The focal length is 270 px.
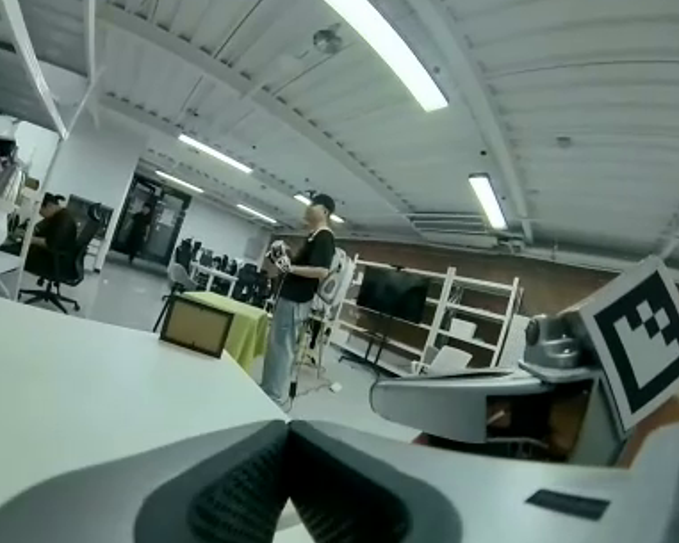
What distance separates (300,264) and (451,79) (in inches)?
75.86

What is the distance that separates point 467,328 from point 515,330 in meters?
0.698

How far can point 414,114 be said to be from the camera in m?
2.488

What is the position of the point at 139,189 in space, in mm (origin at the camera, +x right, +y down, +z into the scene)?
(-3371, -1486, 3734)

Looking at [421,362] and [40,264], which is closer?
[40,264]

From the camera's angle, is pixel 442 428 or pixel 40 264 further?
pixel 40 264

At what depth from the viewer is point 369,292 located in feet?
15.366

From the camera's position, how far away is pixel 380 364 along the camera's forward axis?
4.446m

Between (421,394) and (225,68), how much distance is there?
3103mm

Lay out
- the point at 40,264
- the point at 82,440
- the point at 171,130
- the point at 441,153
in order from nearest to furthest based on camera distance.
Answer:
1. the point at 82,440
2. the point at 40,264
3. the point at 441,153
4. the point at 171,130

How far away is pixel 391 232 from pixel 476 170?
243.3cm

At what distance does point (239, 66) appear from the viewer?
2209 mm

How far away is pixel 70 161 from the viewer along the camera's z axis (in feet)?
9.299

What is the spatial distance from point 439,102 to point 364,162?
1984 mm

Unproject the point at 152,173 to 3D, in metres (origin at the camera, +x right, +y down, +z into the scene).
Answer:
(-3.225, -1.808, 3.876)

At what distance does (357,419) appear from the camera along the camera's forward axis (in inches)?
89.76

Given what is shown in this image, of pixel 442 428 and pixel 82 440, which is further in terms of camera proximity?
pixel 82 440

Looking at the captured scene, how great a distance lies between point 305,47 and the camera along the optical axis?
5.453 ft

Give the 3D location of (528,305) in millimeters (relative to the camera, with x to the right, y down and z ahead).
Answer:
(2942, 488, 3889)

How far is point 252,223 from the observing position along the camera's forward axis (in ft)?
16.369

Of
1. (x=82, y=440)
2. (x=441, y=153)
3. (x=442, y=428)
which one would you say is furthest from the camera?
(x=441, y=153)

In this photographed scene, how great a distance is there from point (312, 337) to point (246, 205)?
2871mm

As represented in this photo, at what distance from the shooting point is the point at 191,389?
369mm
